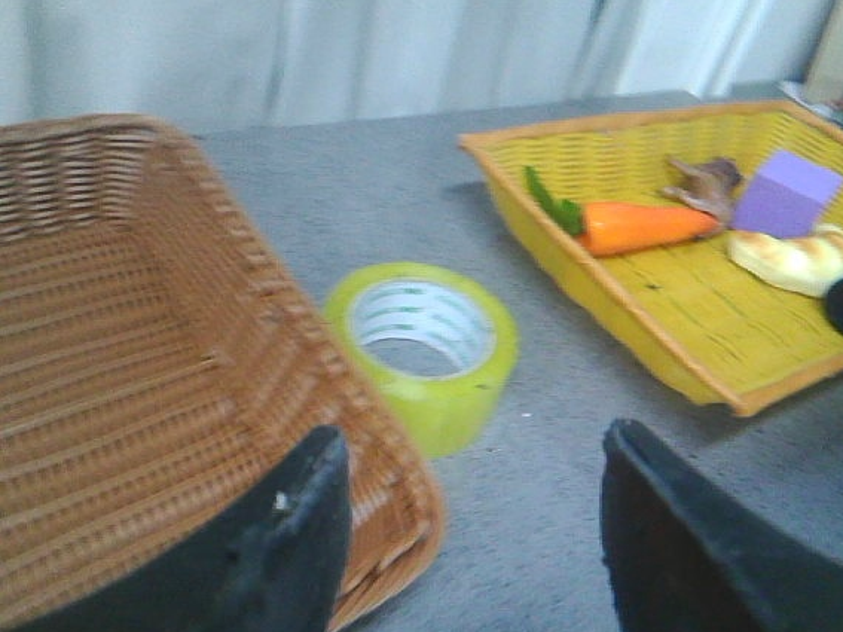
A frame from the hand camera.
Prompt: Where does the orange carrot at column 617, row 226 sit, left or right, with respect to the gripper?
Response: right

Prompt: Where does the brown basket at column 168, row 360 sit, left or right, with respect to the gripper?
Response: left

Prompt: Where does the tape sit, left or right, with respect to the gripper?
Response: left

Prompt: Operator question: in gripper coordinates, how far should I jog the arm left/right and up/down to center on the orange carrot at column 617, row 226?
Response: 4.4 inches right, 2.6 inches down

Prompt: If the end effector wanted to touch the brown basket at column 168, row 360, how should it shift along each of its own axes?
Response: 6.2 inches left, 3.7 inches down, 10.1 inches forward

